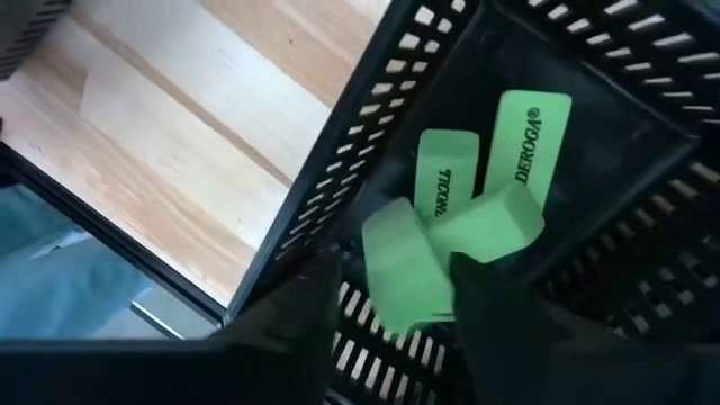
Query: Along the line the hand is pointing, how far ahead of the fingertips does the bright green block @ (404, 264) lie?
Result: 1.1 cm.
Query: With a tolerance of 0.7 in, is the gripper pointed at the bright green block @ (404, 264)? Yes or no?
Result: Yes.
